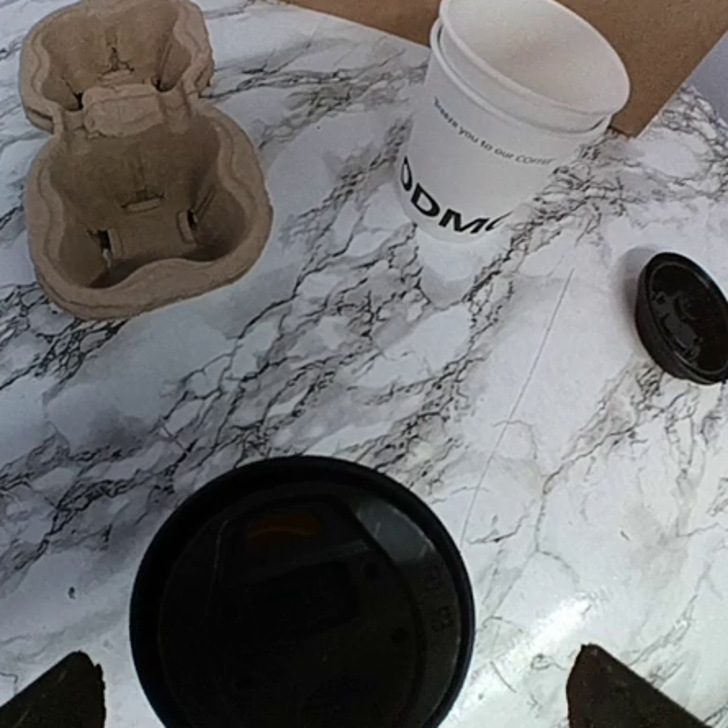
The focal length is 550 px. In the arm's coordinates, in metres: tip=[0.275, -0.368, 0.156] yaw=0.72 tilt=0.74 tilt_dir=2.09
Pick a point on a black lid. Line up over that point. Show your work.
Black lid: at (303, 614)
Where the gripper would land: (315, 664)
Error right in the picture ~ -0.003 m
Error up in the picture ~ 0.012 m
Picture right, in the arm's axes = (cos(yaw), sin(yaw)) = (cos(0.72), sin(0.72)) = (0.752, 0.659)
Picture up, in the arm's axes = (-sin(yaw), cos(yaw)) = (-0.659, 0.752)
Move = error right * picture right + error up * picture up = -0.003 * (0.752, 0.659) + 0.012 * (-0.659, 0.752) = (-0.010, 0.007) m
New position = tip + move = (0.275, -0.368) + (-0.010, 0.007) = (0.265, -0.361) m
Length of the move = sqrt((-0.010)**2 + 0.007**2) = 0.012 m
Already lined up (within 0.02 m)? 0.012 < 0.02, so yes
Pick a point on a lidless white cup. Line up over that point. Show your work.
Lidless white cup: at (476, 159)
Where the gripper would land: (315, 664)
Error right in the picture ~ 0.079 m
Error up in the picture ~ 0.190 m
Picture right, in the arm's axes = (cos(yaw), sin(yaw)) = (cos(0.72), sin(0.72)) = (0.752, 0.659)
Picture up, in the arm's axes = (-sin(yaw), cos(yaw)) = (-0.659, 0.752)
Move = error right * picture right + error up * picture up = 0.079 * (0.752, 0.659) + 0.190 * (-0.659, 0.752) = (-0.066, 0.195) m
New position = tip + move = (0.275, -0.368) + (-0.066, 0.195) = (0.209, -0.173) m
Length of the move = sqrt((-0.066)**2 + 0.195**2) = 0.206 m
Already lined up (within 0.02 m)? 0.206 >= 0.02, so no
